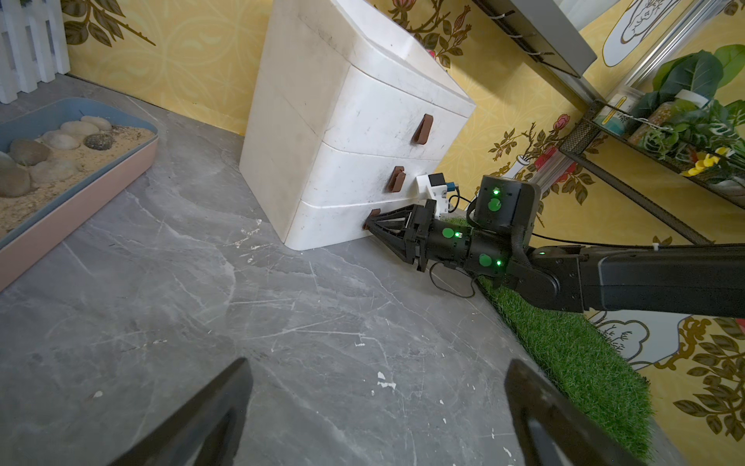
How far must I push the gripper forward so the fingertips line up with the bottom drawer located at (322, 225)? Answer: Looks like 26.3 cm.
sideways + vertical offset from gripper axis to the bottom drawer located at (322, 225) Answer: It's 7.3 cm to the left and 7.6 cm down in the gripper's frame.
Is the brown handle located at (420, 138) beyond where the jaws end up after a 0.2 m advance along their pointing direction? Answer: Yep.
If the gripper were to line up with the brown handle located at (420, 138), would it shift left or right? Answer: For the brown handle located at (420, 138), it's right.
